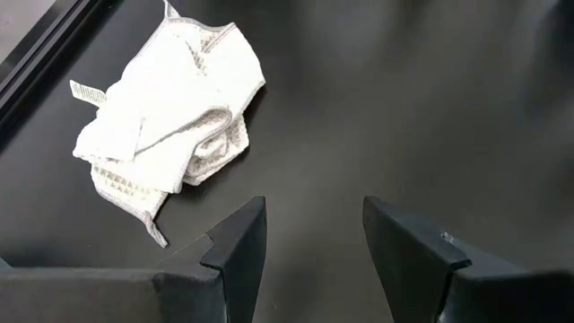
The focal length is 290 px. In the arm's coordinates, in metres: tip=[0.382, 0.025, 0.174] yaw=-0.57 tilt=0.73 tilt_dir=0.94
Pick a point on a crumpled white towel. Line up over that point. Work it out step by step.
Crumpled white towel: at (170, 99)
Where the gripper would land: (292, 253)
Offset right in the picture ≈ -0.116 m
Offset up in the picture ≈ 0.135 m
Picture right, in the arm's axes = (cos(yaw), sin(yaw)) = (cos(-0.57), sin(-0.57)) = (0.842, -0.540)
Picture up, in the arm's axes = (-sin(yaw), cos(yaw)) = (0.540, 0.842)
Move = offset right × picture right + offset up × picture up = -0.116 × (0.842, -0.540) + 0.135 × (0.540, 0.842) = (-0.025, 0.176) m
Target = tip + move = (0.382, 0.025) + (-0.025, 0.176) = (0.357, 0.201) m
Distance to move = √((-0.025)² + 0.176²) = 0.178 m
Lined up to begin with (within 0.02 m)? 0.178 ≥ 0.02, so no
